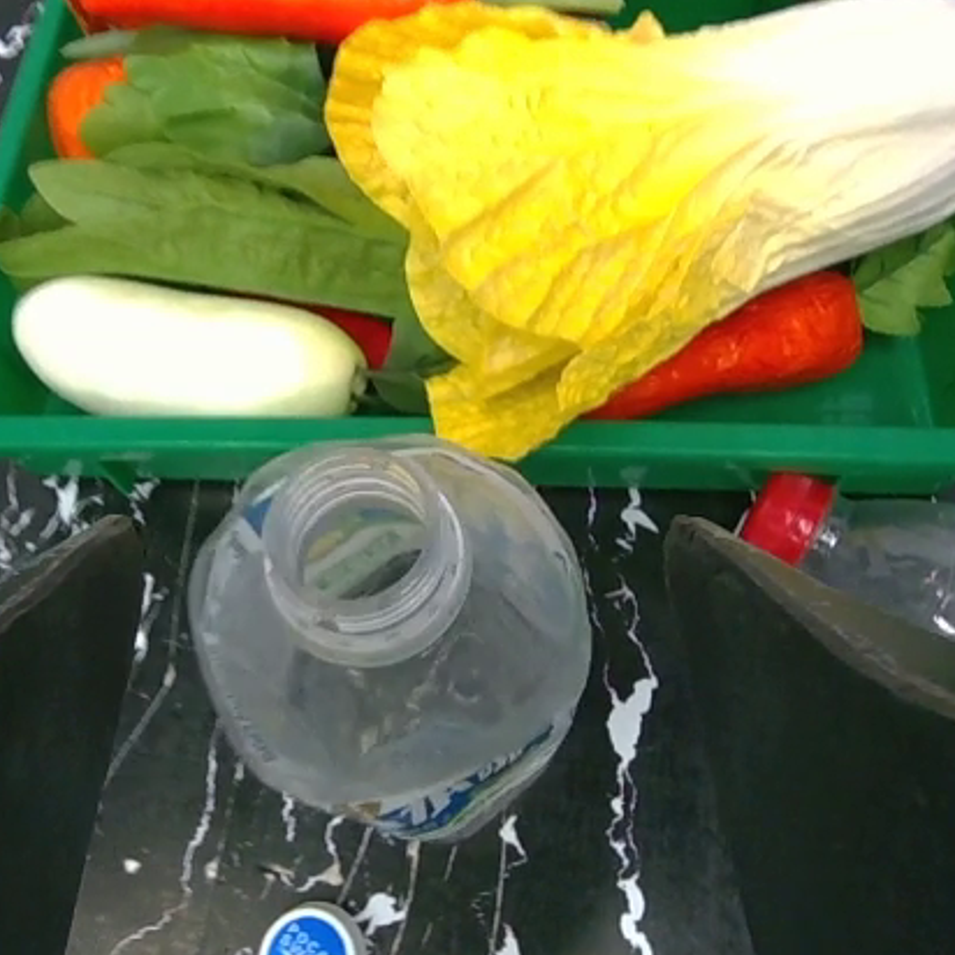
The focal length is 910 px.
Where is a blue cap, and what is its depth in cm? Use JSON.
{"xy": [314, 939], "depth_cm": 26.6}
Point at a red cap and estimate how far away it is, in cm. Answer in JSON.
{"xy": [793, 501], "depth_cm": 27.9}
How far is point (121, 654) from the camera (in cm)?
13.8
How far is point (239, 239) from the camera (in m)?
0.32
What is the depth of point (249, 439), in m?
0.29
